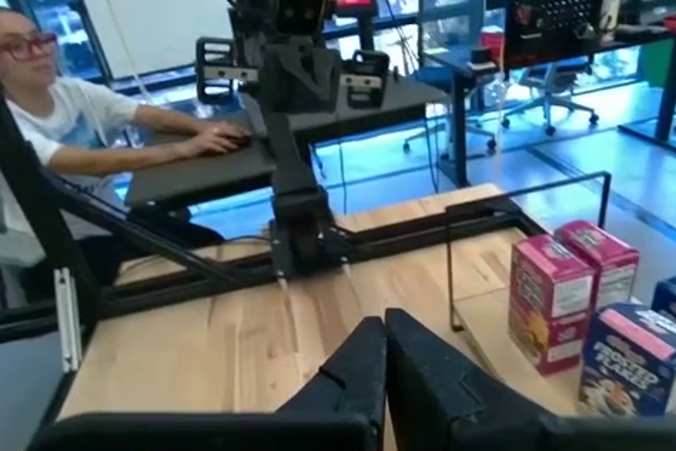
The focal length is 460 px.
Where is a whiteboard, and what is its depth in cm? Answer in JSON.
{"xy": [166, 17], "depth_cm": 271.4}
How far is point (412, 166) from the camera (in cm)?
324.5
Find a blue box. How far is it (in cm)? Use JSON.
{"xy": [648, 356], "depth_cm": 32.9}
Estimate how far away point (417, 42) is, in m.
3.115
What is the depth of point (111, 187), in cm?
122.3
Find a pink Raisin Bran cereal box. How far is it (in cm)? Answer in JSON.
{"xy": [552, 276], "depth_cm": 41.7}
